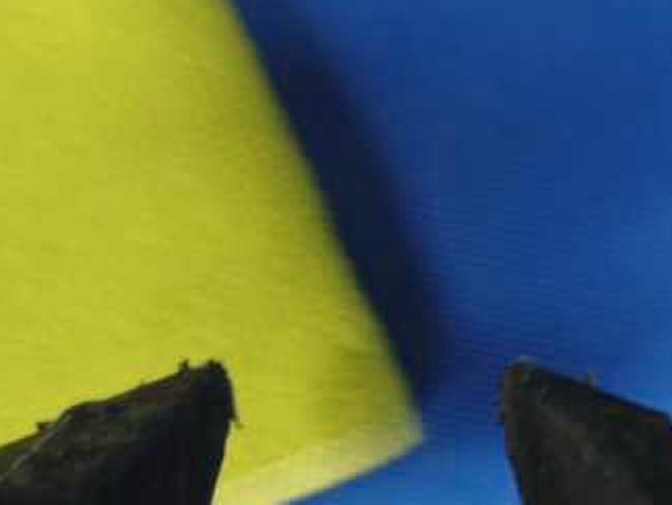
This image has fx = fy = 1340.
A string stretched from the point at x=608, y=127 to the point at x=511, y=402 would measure 0.069 m.
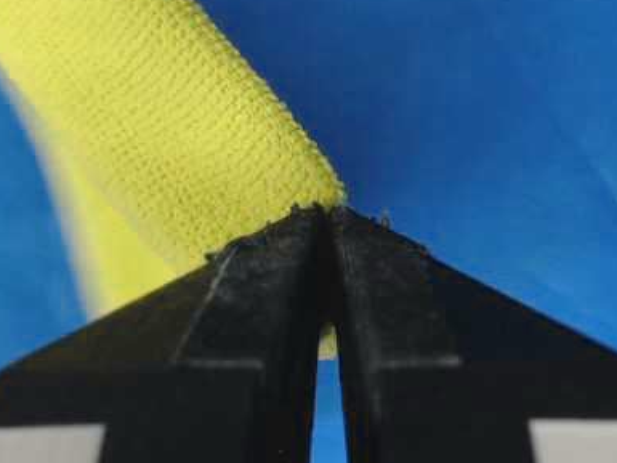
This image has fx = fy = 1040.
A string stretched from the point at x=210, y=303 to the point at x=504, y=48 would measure 0.214 m.
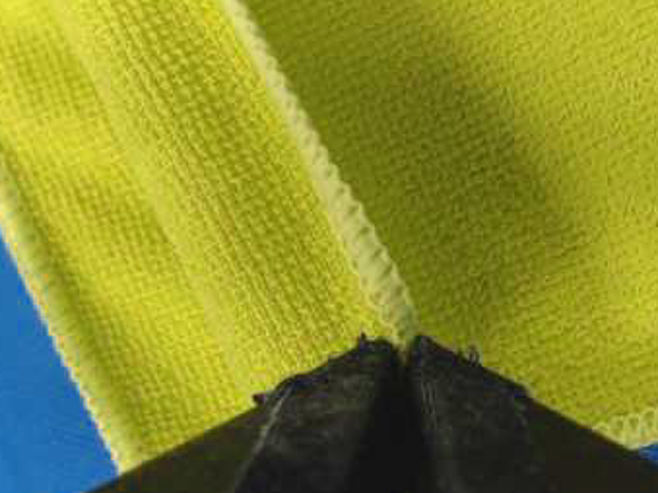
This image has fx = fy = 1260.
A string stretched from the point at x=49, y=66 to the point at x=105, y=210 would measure 0.022 m.
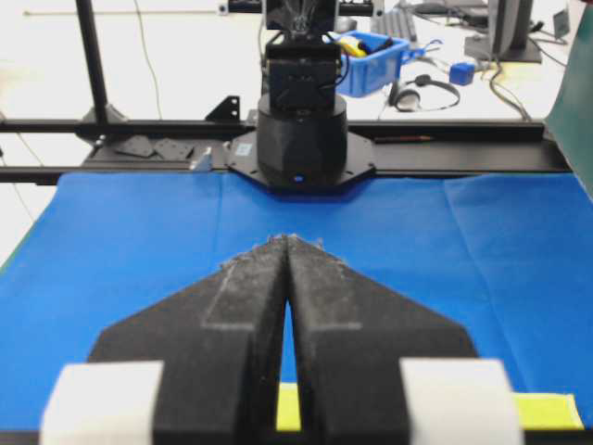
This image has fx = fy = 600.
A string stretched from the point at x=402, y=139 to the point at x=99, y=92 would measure 0.480 m.
